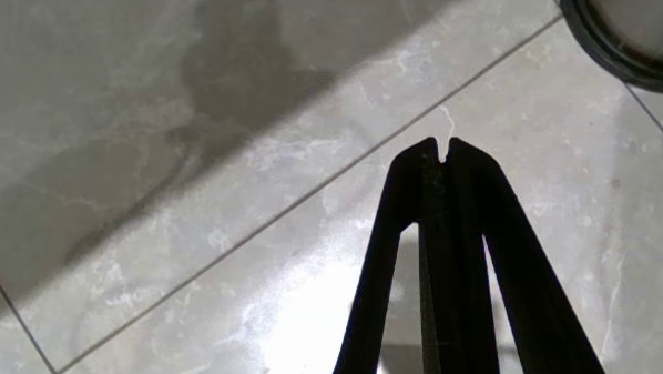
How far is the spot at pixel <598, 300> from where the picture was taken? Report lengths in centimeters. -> 67.3 centimeters.
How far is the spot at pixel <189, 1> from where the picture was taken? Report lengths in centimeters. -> 76.1 centimeters.
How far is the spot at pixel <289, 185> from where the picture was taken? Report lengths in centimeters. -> 71.3 centimeters.
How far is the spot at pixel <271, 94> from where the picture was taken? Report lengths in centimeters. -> 73.4 centimeters.
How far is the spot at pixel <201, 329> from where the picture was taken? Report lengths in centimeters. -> 68.7 centimeters.
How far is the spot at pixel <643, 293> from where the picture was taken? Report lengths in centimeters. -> 67.2 centimeters.
